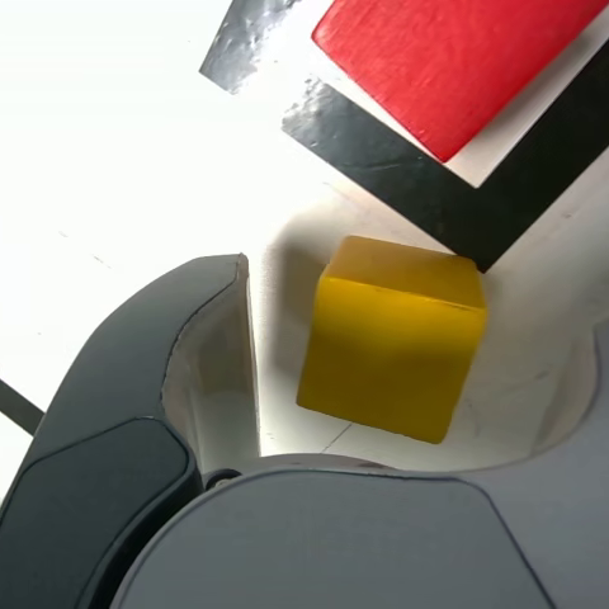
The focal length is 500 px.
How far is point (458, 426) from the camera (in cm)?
16.9
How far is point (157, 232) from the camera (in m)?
0.180
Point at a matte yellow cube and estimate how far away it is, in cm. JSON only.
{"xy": [400, 310], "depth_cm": 11.9}
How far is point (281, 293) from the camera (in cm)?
17.3
